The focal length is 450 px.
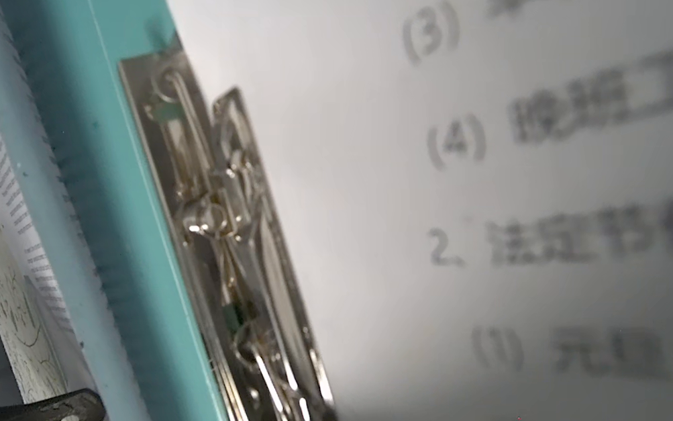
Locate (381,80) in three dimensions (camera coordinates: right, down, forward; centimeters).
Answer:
(0.4, -1.3, 5.2)

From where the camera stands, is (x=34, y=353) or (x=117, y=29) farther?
(x=34, y=353)

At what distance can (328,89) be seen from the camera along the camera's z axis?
5.6 centimetres

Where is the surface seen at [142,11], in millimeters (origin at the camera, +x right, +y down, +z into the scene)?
(-35, -33, 79)

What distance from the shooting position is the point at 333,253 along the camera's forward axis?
0.063 metres

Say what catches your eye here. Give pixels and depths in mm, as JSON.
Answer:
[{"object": "metal clip", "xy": [236, 235], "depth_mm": 78}]

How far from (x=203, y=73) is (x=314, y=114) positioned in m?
0.024

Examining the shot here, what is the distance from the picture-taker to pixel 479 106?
0.157 feet

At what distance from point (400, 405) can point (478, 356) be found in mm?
15

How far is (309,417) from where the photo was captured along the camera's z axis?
0.079 metres

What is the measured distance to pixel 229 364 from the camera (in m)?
0.089

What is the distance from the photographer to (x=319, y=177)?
61 millimetres

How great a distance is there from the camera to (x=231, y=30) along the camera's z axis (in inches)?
2.50

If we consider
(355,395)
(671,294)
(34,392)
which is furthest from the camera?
(34,392)

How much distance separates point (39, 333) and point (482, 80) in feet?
1.148

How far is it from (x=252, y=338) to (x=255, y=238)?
21 millimetres

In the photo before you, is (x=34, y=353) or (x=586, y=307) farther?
(x=34, y=353)

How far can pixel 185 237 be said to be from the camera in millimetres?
85
